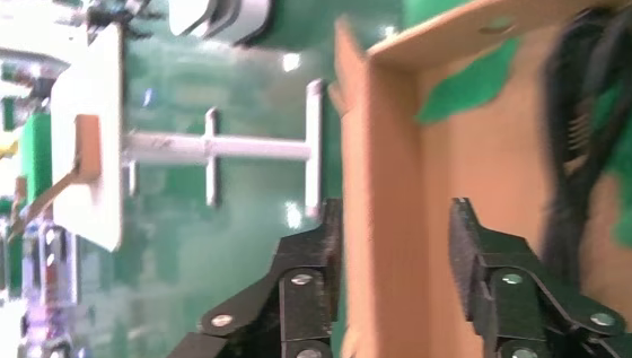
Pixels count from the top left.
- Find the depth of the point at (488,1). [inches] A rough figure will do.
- 10 inches
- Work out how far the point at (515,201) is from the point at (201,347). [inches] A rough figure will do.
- 10 inches
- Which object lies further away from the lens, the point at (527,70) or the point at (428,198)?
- the point at (428,198)
